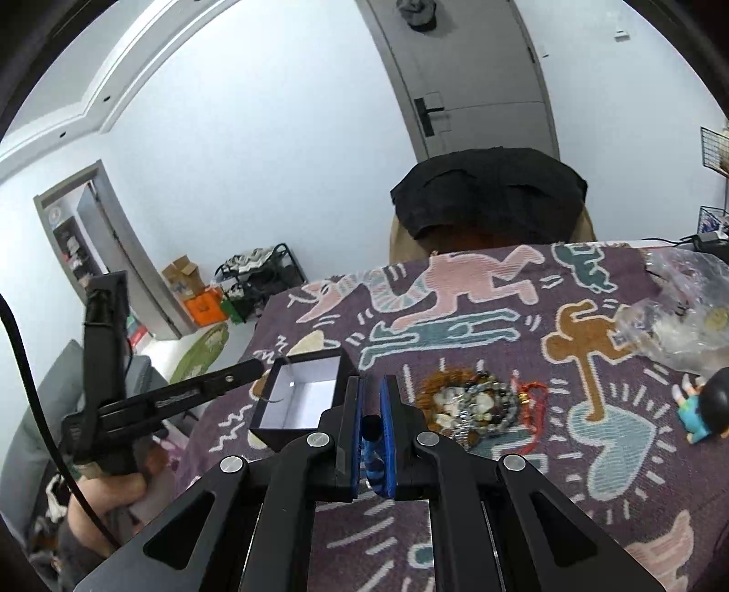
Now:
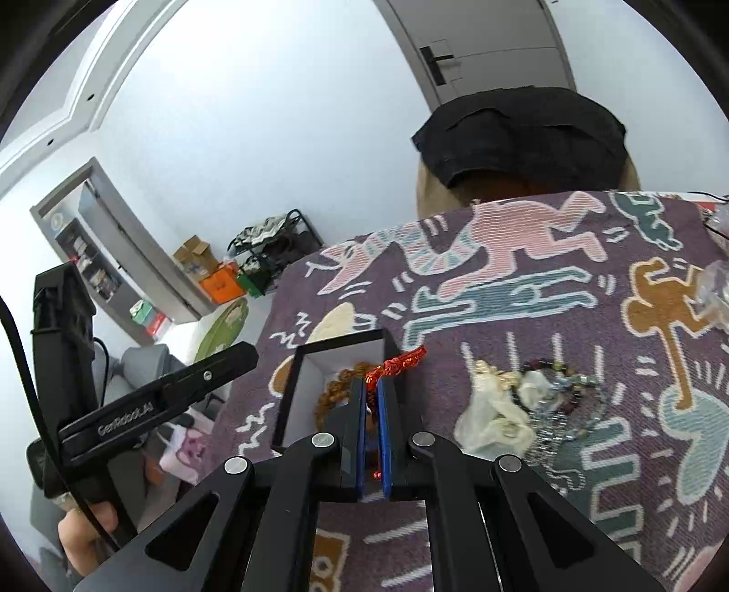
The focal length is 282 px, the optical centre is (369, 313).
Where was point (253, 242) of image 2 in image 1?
[240, 270]
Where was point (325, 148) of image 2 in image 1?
[316, 187]
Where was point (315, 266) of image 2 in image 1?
[296, 299]
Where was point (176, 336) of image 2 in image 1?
[156, 351]
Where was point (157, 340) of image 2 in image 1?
[137, 352]
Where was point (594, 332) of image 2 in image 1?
[514, 359]
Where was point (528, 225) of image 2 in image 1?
[474, 274]
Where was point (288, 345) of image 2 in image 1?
[268, 361]
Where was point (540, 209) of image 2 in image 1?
[485, 261]
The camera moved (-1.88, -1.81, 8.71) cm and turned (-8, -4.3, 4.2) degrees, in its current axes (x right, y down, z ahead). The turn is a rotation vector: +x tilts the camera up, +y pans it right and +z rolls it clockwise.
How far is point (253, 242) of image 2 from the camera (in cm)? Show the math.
Same point in image 1: (240, 270)
Lens distortion: too large to triangulate
Estimated depth ≈ 174.9 cm
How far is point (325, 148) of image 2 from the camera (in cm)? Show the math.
Same point in image 1: (316, 187)
Lens distortion: too large to triangulate
Estimated depth ≈ 143.3 cm
